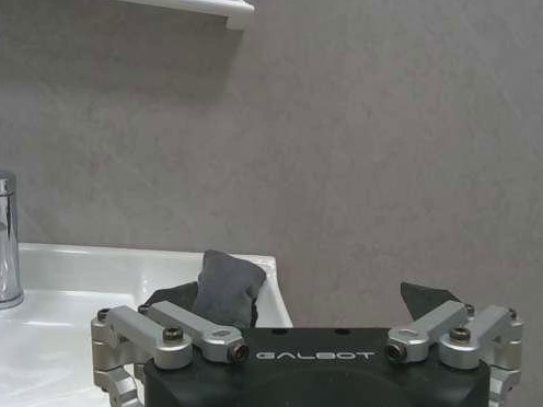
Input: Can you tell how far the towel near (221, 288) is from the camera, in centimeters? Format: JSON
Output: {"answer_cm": 56.4}
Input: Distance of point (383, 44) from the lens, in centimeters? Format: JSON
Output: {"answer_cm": 63.7}
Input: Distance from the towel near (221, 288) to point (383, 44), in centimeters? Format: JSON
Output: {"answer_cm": 43.2}
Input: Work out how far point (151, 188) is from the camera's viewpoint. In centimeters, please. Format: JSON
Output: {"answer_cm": 65.2}
